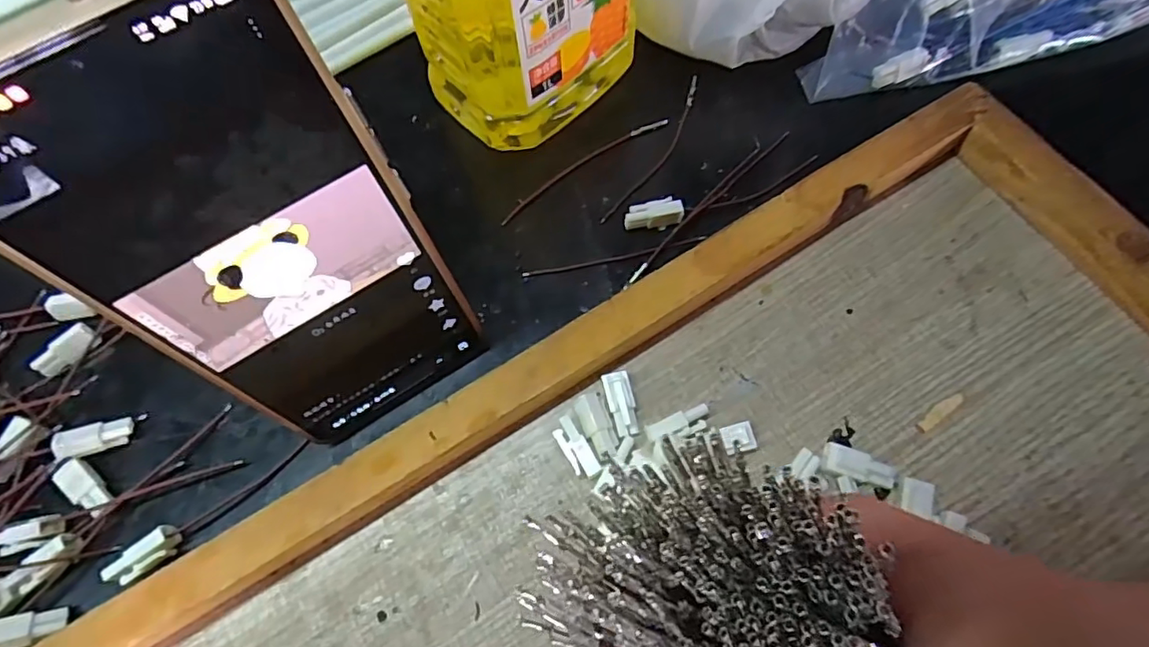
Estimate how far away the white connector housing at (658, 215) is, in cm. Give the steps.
Endpoints: (623, 223), (684, 208)
Real span ~ 2.8 cm
Span in the image = sqrt((684 - 623)**2 + (223 - 208)**2) = 63 px
Focal length ~ 600 px
Depth = focal length * real span / span in the image = 600 * 2.8 / 63 = 26.7 cm
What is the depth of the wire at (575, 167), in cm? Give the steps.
Endpoints: (502, 221), (667, 118)
Real span ~ 9.3 cm
Span in the image = sqrt((667 - 502)**2 + (221 - 118)**2) = 195 px
Depth = focal length * real span / span in the image = 600 * 9.3 / 195 = 28.6 cm
